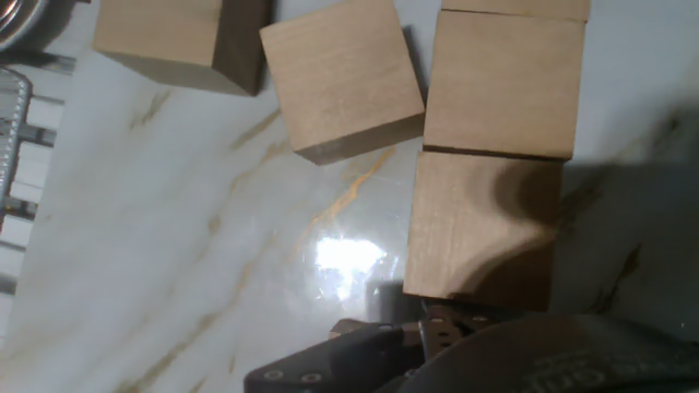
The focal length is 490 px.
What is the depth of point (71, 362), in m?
0.285
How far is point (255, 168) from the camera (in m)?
0.277
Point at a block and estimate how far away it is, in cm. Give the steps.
Pixel: (335, 49)
Edge pixels: (279, 99), (410, 61)
Size in pixels = √((410 - 279)² + (99 - 61)²) = 136 px
True size ≈ 5.9 cm
Distance = focal length × true size / size in pixels = 490 × 5.9 / 136 = 21.3 cm
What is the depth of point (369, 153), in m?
0.269
